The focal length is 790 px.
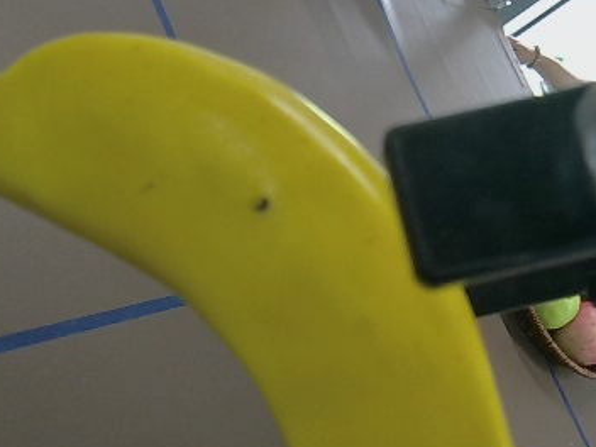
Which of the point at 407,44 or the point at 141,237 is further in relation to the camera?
the point at 407,44

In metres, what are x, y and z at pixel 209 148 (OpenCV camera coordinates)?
(-0.014, -0.012, 0.132)

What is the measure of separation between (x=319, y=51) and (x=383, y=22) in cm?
18.5

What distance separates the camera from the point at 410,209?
9.8cm

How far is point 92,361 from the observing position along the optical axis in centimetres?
53.9

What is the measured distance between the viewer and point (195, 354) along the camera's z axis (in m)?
0.598

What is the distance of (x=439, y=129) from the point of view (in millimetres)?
97

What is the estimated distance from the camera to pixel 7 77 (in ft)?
0.473

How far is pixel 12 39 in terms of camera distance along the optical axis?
0.617m

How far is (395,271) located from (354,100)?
2.662ft

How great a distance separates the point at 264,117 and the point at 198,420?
0.473m

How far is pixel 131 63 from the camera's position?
0.135 meters

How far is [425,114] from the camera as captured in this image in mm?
1029

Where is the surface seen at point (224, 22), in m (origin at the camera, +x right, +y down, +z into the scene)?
(-0.072, -0.200, 0.809)

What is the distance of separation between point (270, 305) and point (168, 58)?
1.77 inches

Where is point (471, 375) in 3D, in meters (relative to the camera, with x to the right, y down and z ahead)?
(0.028, 0.024, 0.122)

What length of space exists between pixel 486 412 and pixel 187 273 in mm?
55

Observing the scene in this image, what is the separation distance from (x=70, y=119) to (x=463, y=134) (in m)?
0.072

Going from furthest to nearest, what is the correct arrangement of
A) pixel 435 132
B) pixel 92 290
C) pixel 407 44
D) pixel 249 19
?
1. pixel 407 44
2. pixel 249 19
3. pixel 92 290
4. pixel 435 132

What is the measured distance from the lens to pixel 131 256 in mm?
141

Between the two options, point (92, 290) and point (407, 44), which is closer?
point (92, 290)

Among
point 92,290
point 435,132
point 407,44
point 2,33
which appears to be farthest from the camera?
point 407,44

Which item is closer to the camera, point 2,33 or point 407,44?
point 2,33
